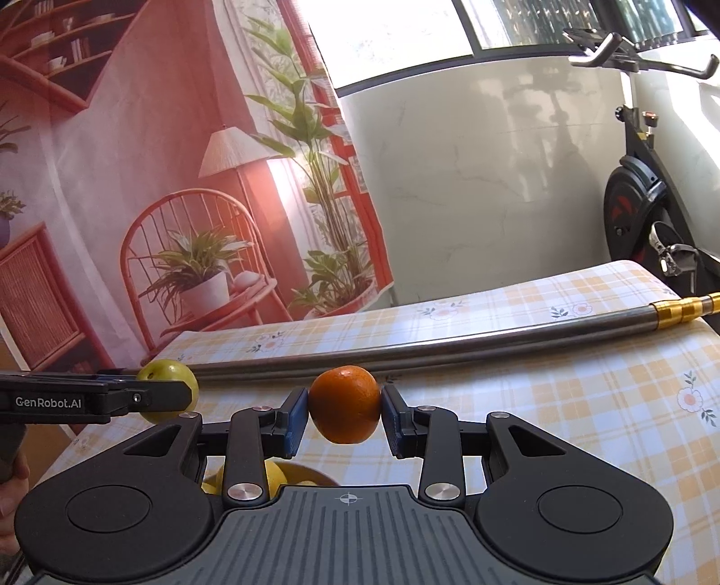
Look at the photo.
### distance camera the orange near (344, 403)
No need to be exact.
13 cm.

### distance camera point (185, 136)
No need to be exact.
73 cm.

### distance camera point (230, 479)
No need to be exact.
6 cm.

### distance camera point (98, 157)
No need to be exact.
59 cm.

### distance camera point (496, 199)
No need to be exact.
122 cm.

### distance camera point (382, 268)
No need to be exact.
129 cm.

